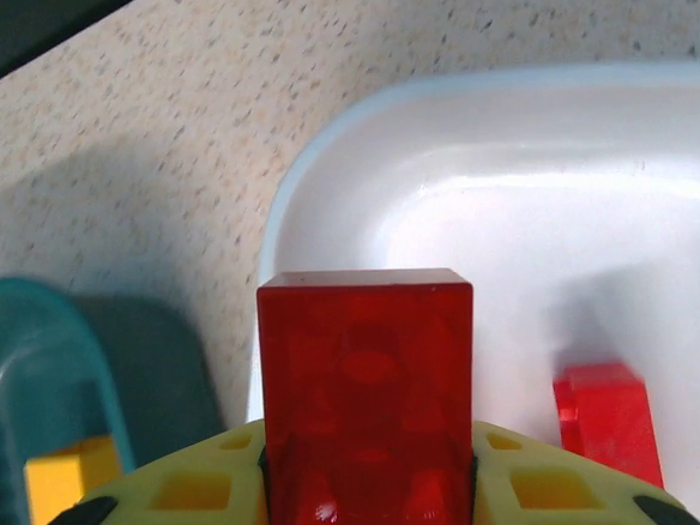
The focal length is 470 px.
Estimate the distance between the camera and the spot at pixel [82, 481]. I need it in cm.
20.0
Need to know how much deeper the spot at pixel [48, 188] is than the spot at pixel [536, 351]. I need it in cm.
8.8
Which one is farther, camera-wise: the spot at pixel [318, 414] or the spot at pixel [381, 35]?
spot at pixel [381, 35]
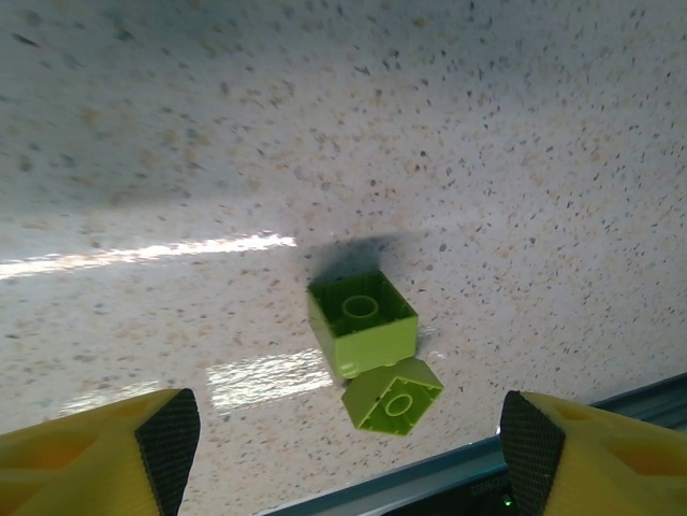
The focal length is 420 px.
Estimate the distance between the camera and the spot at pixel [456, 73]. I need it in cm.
13.9
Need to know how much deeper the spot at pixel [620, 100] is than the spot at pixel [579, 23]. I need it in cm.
2.5
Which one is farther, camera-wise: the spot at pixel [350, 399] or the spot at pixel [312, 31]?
spot at pixel [350, 399]
